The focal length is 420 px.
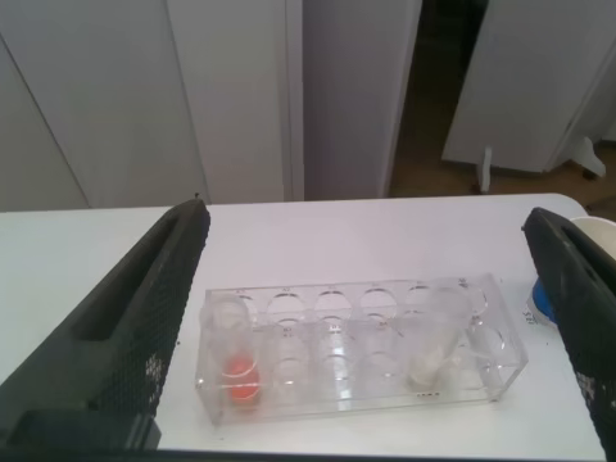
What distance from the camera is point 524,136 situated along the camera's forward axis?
146.0 cm

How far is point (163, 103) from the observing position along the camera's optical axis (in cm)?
117.6

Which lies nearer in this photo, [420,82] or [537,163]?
[537,163]

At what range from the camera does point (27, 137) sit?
1.230m

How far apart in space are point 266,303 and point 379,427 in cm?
13.2

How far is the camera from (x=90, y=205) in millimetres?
1462

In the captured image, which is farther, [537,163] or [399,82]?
[537,163]

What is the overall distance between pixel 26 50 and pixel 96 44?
0.176 meters

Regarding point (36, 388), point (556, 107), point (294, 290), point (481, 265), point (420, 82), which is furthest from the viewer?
point (420, 82)

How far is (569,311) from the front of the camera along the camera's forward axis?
94 millimetres

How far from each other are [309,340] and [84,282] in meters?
0.237

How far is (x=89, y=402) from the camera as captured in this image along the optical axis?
67 millimetres

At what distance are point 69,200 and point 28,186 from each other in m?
0.120

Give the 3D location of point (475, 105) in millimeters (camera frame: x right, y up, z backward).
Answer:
(581, 432, -1409)

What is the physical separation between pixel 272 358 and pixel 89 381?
0.267 meters

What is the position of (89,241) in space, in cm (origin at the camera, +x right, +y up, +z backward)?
(-23.0, -1.2, -45.1)

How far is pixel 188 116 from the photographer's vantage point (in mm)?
1202

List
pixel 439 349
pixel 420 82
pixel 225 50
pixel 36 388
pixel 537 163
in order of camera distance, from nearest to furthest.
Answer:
1. pixel 36 388
2. pixel 439 349
3. pixel 225 50
4. pixel 537 163
5. pixel 420 82

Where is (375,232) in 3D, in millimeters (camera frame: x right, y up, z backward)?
(76, -2, -460)

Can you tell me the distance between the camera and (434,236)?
0.458 meters

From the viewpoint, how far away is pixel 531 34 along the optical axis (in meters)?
1.214

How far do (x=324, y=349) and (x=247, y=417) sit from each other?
80 mm

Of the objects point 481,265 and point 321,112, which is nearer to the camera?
point 481,265
